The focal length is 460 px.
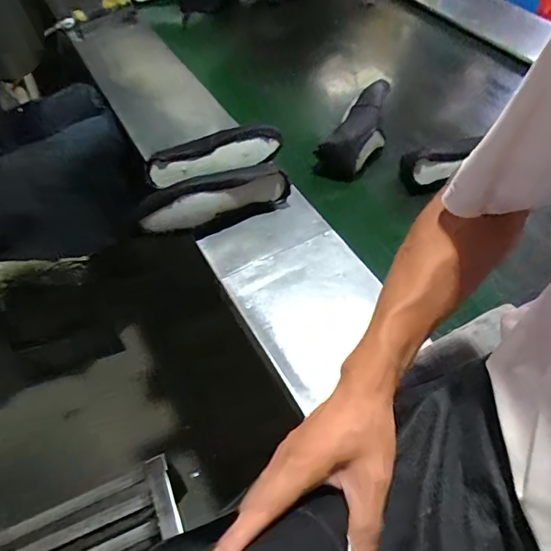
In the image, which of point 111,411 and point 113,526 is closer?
point 113,526

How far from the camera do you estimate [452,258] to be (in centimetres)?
40.5

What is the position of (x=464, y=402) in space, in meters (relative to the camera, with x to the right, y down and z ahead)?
(0.179, 0.120, 0.439)

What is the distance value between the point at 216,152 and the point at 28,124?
57.5cm

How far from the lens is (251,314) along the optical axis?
0.720m

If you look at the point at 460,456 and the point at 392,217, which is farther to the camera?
the point at 392,217

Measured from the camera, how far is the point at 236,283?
76.2 centimetres

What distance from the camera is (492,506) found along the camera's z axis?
1.285 feet

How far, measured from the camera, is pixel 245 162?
35.70 inches

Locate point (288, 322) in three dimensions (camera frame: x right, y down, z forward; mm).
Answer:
(20, 72, 714)

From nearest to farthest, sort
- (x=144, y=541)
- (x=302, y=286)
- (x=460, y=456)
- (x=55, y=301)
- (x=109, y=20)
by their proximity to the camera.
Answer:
(x=460, y=456) → (x=302, y=286) → (x=144, y=541) → (x=55, y=301) → (x=109, y=20)

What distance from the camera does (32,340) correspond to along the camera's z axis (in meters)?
1.268

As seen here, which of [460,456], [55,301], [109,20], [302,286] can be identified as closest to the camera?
[460,456]

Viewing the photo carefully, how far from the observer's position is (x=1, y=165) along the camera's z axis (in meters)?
1.057

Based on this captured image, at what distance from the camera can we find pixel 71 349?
4.441 feet

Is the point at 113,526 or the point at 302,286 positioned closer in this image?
the point at 302,286

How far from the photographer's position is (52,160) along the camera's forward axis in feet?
3.253

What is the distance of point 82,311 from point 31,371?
0.814 ft

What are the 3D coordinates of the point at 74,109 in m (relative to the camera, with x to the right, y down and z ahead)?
(-0.499, -0.412, 1.159)

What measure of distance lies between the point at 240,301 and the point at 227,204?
0.182m

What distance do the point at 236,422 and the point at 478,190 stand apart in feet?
3.781

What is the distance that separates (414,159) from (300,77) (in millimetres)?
1449

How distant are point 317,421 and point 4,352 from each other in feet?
3.903
